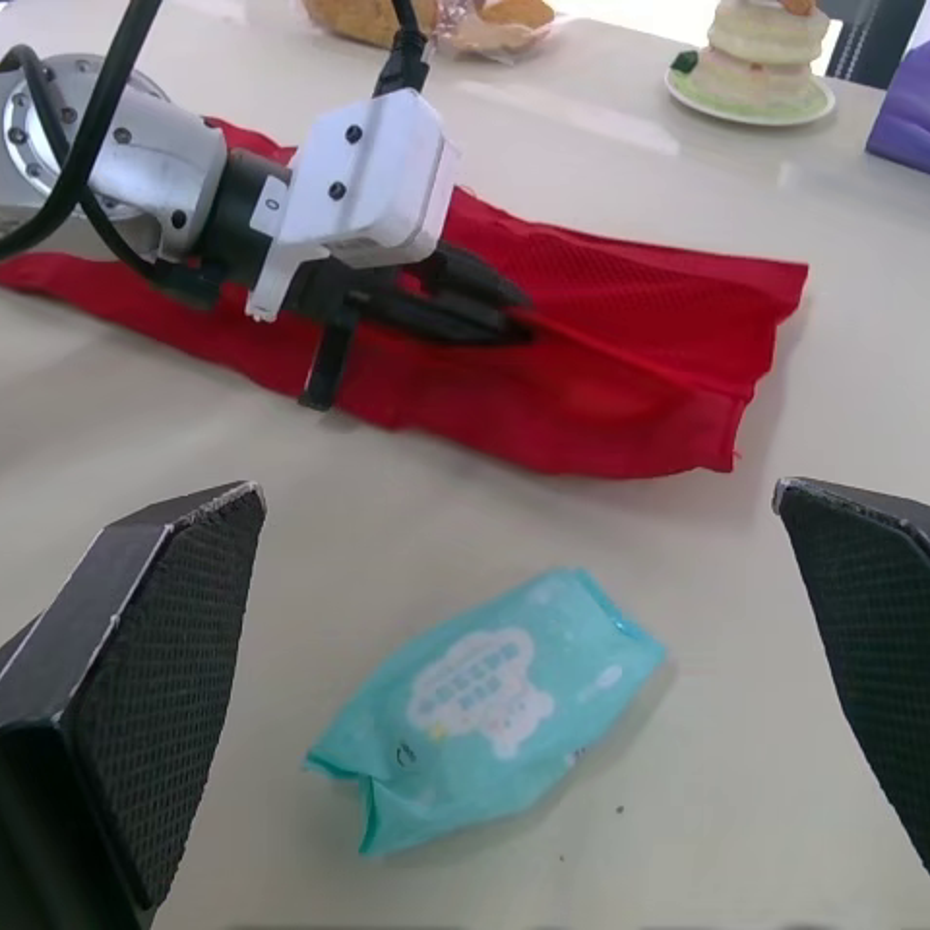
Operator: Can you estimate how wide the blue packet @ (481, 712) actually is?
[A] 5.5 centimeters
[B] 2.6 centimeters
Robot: [A] 5.5 centimeters
